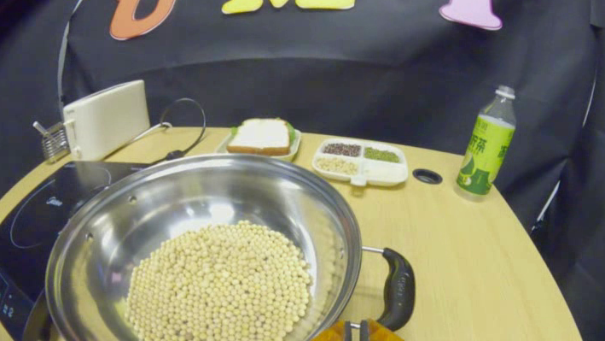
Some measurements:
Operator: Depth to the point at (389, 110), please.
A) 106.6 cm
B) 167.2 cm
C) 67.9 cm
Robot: C
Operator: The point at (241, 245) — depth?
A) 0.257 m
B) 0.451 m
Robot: A
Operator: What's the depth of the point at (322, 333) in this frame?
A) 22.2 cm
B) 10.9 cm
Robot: B
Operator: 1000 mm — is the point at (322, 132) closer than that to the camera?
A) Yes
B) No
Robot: A
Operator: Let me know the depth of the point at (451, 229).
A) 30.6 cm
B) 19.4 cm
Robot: A
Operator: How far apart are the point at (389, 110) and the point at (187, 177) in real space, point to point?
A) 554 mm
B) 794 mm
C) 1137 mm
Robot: A
